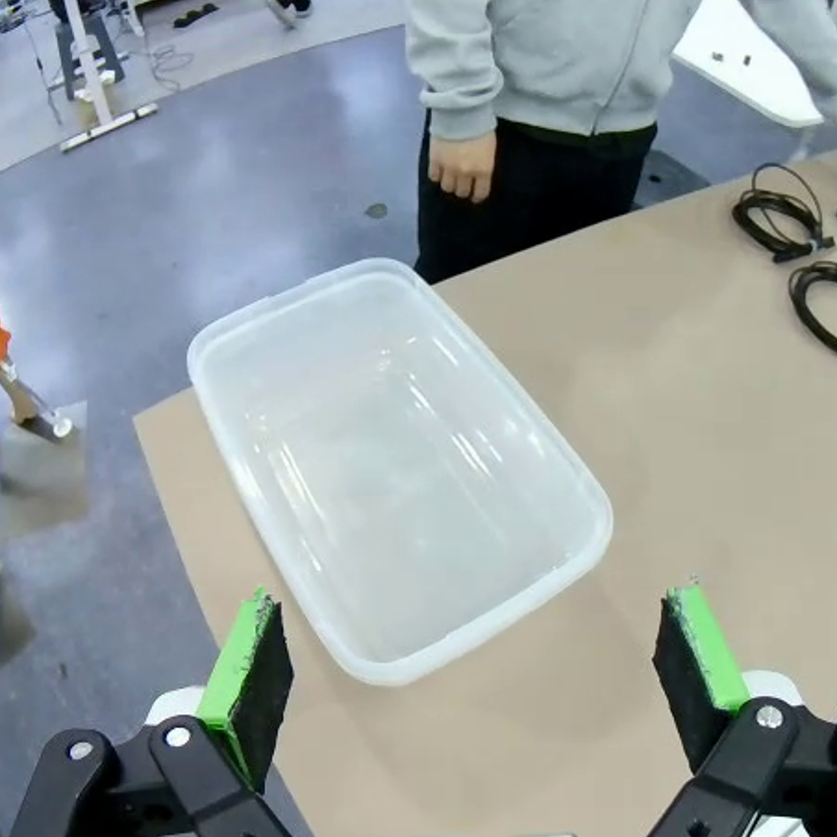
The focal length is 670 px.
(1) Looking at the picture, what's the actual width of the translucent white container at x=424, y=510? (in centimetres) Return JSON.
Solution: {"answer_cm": 21}
